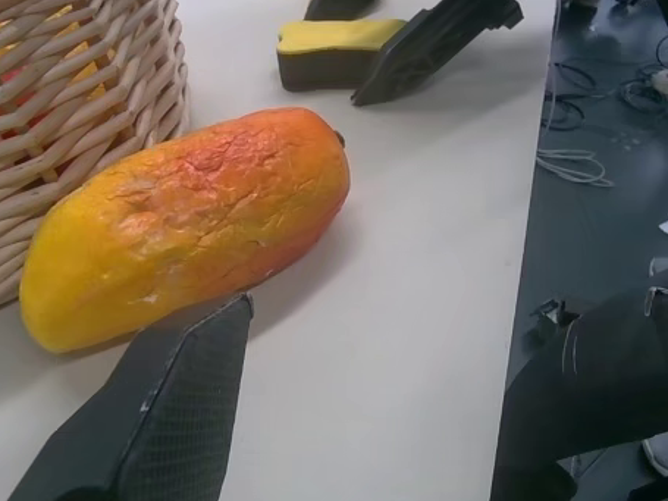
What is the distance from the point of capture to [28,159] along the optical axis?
0.591ft

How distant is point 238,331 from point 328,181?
111 mm

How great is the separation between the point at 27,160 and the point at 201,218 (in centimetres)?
5.4

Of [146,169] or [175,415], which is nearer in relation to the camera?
[175,415]

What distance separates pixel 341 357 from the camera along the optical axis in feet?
0.65

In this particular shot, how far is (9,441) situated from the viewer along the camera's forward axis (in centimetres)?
18.3

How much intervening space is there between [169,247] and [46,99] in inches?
2.15

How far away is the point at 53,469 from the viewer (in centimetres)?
6.0

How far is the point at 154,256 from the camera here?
17.0cm

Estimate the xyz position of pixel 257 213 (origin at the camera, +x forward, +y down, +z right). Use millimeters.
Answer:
(186, -11, -24)

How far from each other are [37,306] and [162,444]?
0.410 ft

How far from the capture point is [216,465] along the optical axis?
0.08m

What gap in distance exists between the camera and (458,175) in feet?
0.86

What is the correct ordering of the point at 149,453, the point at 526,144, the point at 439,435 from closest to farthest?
the point at 149,453 → the point at 439,435 → the point at 526,144

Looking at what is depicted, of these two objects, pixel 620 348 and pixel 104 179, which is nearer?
pixel 104 179

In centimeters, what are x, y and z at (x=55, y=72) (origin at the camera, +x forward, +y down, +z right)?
(17.2, -5.0, -7.8)

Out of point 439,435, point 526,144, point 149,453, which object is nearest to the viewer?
point 149,453

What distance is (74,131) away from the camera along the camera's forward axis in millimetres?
182

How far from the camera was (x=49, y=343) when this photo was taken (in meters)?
0.18

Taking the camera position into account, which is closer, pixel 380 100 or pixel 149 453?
pixel 149 453

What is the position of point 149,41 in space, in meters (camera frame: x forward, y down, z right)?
(0.195, -0.068, -0.060)

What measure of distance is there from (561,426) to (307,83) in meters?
0.33
